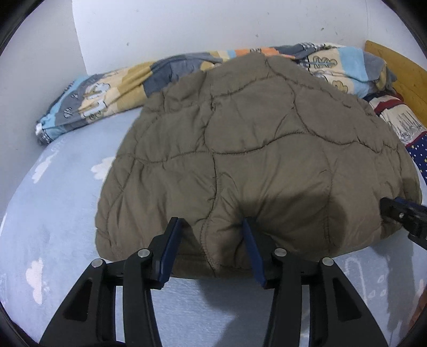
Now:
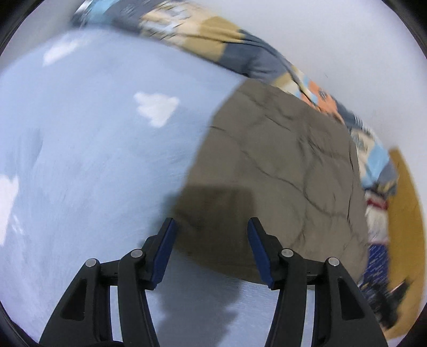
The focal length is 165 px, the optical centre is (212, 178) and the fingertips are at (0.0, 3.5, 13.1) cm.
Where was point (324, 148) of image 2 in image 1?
[230, 90]
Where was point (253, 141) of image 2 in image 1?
[145, 143]
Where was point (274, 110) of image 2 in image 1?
[170, 103]
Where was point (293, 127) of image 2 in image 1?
[195, 100]
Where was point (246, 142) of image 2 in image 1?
[137, 149]
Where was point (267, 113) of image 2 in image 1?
[162, 111]
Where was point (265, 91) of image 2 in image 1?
[160, 95]
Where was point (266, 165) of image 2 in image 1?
[156, 154]
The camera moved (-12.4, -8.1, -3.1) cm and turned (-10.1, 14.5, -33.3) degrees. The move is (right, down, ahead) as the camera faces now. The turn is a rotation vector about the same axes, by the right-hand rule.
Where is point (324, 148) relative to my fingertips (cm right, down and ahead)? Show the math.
Match in image 1: (230, 90)
Lens distortion: noticeable, but triangulation still works here
Without the rotation = (230, 90) rotated by (10.1, -14.5, 33.3) degrees = (248, 69)
Parallax in y = 69 - 148 = -79 px
Pixels from centre = 69 - 178 = -109 px
Depth = (focal length * move down - pixels from centre * move ahead) / parallax = (165 * (-8.1) - (-109) * (-3.1)) / (-79) = (-1336.5 - 337.9) / (-79) = -1674.4 / (-79) = 21.2 cm
Right of the camera ~ 17.6 cm
Down from the camera ~ -4.7 cm
Offset = (right, down, depth) - fingertips = (17.6, -4.7, 21.2) - (0.0, 3.5, 13.1) = (17.6, -8.2, 8.1) cm
If I closed now, would that point be between the fingertips? no
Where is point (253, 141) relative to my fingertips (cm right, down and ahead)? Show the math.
Match in image 1: (145, 143)
Lens distortion: small
Without the rotation = (145, 143) rotated by (10.1, -14.5, 33.3) degrees = (133, 53)
Parallax in x = 133 - 253 = -120 px
Pixels from centre = 133 - 212 = -79 px
Depth = (focal length * move right - pixels from centre * move ahead) / parallax = (165 * (-12.4) - (-79) * (-3.1)) / (-120) = (-2046 - 244.9) / (-120) = -2290.9 / (-120) = 19.1 cm
Right of the camera ~ 5.0 cm
Down from the camera ~ -4.6 cm
Offset = (right, down, depth) - fingertips = (5.0, -4.6, 19.1) - (0.0, 3.5, 13.1) = (5.0, -8.1, 6.0) cm
If I closed now, would that point be between the fingertips? no
